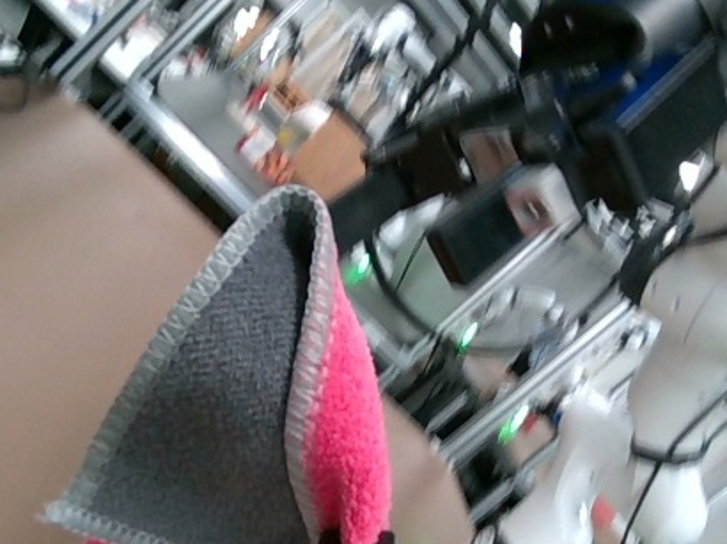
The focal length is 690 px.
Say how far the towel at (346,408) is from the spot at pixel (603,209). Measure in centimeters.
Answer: 16.9 centimeters
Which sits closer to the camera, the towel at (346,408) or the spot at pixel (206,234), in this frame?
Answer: the towel at (346,408)
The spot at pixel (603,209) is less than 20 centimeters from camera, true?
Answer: no
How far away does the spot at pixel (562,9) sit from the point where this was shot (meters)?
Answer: 0.275 meters
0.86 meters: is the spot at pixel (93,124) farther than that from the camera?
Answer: yes
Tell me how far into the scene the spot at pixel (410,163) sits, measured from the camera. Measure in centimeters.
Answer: 36.3 centimeters
